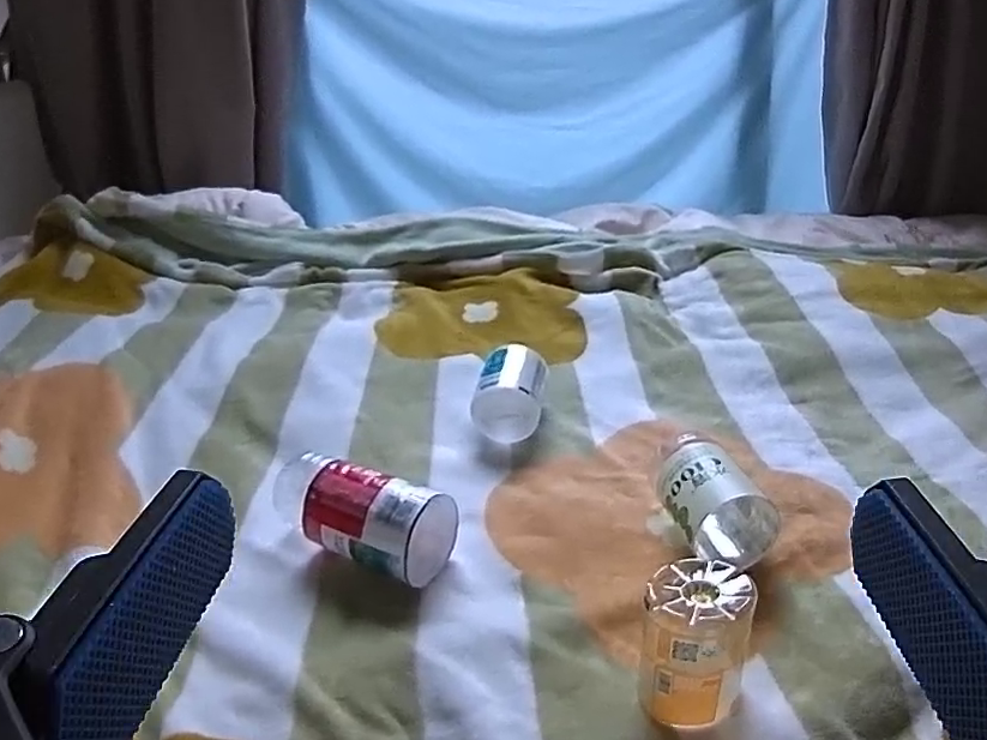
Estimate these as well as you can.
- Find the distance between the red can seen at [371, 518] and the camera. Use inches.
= 17.8
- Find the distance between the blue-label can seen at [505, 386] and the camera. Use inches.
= 25.0
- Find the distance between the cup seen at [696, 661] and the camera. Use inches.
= 13.2
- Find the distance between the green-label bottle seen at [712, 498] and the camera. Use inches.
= 18.4
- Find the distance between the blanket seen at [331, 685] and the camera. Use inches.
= 14.3
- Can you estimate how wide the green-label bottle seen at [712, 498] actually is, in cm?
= 5.9
